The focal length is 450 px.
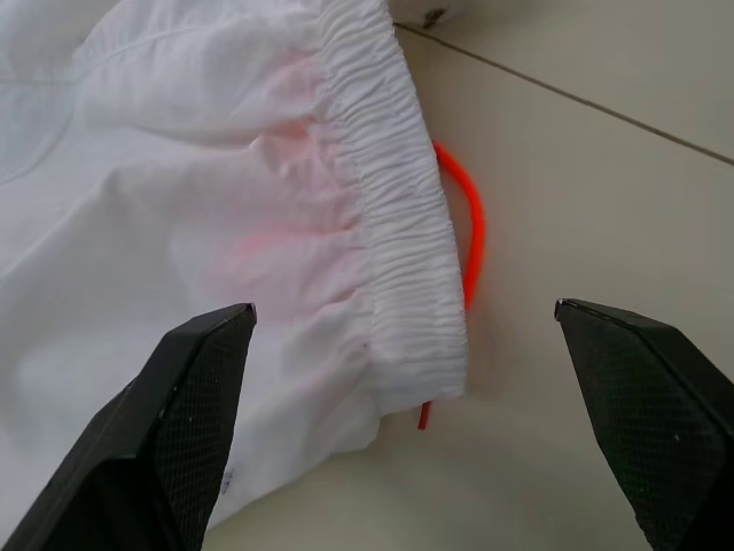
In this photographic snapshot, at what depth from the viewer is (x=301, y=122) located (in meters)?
0.143

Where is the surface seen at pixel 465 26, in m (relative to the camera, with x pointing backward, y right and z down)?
(-0.189, 0.044, -0.105)

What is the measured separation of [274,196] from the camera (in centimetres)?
14.3

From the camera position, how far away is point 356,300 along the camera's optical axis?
130mm

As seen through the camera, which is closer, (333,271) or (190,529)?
(190,529)

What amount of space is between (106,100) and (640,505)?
0.727 ft

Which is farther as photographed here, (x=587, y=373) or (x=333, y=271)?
(x=333, y=271)

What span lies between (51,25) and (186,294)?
0.161 metres

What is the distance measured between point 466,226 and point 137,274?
11.5 centimetres

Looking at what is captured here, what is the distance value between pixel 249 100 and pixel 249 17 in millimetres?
27

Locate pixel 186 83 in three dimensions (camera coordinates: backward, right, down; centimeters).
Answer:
(-15.8, -6.2, -6.8)

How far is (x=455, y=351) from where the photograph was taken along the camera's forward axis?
0.117 m

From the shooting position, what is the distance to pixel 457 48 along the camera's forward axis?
0.187 m

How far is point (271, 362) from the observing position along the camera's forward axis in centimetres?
12.7

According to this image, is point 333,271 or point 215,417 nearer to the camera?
point 215,417

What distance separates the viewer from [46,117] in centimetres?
20.7

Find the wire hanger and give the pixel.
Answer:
(477, 232)

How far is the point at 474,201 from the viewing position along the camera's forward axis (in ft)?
0.529
